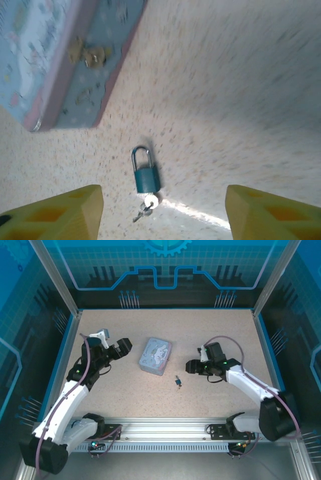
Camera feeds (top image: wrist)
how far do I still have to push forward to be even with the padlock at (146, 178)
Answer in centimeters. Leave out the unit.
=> 8.0
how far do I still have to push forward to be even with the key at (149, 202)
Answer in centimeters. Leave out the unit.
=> 7.6
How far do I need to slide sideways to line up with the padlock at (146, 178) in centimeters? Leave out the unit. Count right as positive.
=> -1.7
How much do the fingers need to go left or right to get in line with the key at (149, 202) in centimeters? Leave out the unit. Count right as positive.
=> -1.4
